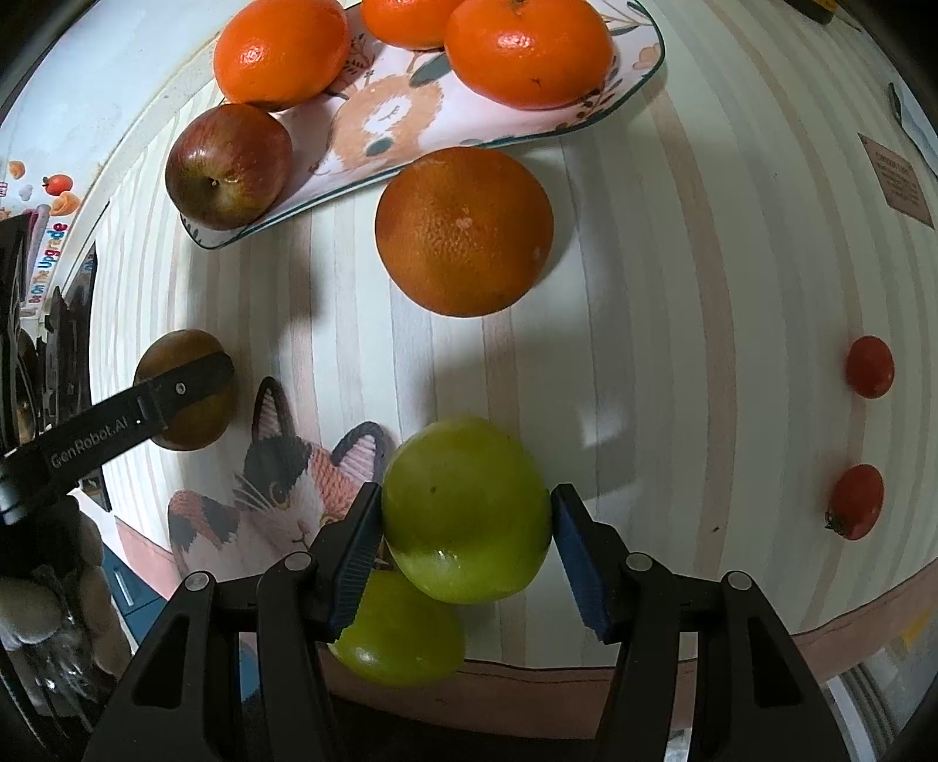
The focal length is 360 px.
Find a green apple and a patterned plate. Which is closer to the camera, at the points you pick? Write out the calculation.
Green apple: at (464, 498), depth: about 9.3 cm
Patterned plate: at (396, 104), depth: about 12.9 cm
Compare the depths: 9.3 < 12.9
Closer to the camera: green apple
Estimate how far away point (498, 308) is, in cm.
10.7
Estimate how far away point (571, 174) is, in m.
0.12
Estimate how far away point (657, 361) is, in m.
0.12
